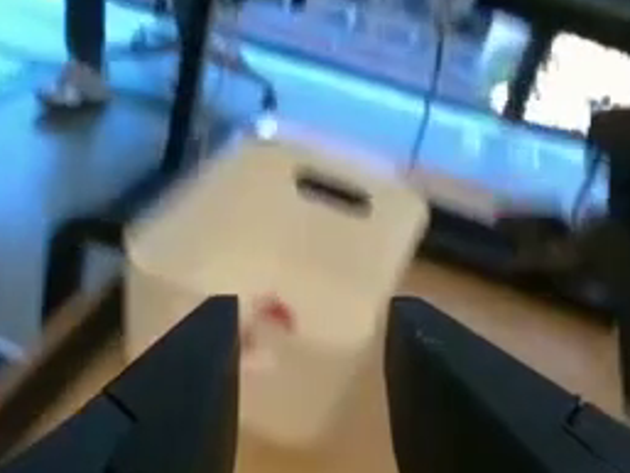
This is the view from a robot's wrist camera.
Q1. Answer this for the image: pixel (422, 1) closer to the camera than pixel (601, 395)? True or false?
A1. False.

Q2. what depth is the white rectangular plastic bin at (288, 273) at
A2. 0.57 m.

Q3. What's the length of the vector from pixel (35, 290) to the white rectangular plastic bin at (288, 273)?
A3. 1.38 m.

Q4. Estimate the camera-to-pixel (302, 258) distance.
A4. 0.57 m.

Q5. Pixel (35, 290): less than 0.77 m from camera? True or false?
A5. False.

